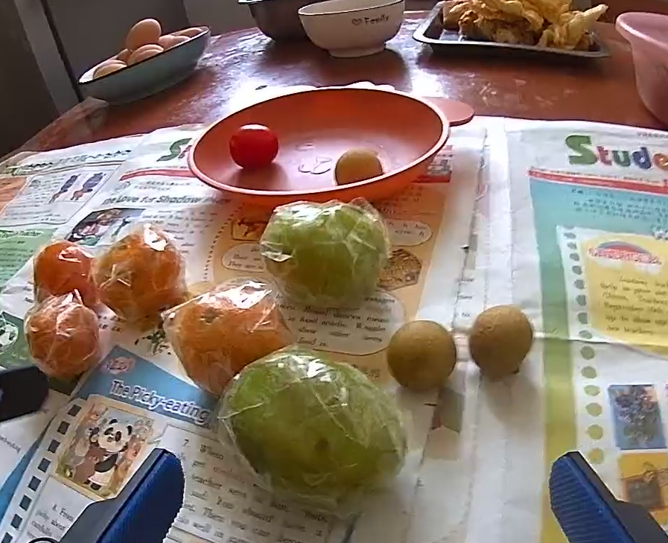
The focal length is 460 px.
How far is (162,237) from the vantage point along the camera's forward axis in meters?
0.204

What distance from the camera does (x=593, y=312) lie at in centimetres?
16.2

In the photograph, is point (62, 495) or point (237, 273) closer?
point (62, 495)

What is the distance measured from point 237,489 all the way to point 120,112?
1.644 ft

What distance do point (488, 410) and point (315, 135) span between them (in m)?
0.222

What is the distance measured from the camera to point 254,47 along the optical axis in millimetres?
587

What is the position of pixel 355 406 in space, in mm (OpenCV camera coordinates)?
(5, 34, 113)

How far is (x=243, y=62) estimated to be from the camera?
0.529 m

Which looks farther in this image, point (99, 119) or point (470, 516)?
point (99, 119)

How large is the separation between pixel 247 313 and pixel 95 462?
88 mm

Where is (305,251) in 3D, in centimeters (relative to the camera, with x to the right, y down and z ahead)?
(-1.0, -0.7, 16.6)

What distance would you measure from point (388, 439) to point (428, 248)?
4.39 inches

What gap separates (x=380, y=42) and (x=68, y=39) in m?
0.771

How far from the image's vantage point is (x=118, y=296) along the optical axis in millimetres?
188

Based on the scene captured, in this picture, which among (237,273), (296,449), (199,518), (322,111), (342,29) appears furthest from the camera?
(342,29)

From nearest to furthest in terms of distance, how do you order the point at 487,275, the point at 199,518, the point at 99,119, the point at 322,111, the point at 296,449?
the point at 296,449 → the point at 199,518 → the point at 487,275 → the point at 322,111 → the point at 99,119

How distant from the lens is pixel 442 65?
400 millimetres

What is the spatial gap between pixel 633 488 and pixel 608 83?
0.376 meters

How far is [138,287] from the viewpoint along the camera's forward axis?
189 mm

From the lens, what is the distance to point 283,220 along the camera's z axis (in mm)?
177

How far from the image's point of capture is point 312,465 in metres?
0.107

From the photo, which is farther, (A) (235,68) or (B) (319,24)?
(A) (235,68)

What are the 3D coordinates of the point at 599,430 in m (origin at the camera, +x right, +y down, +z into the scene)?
(0.087, 0.050, 0.125)
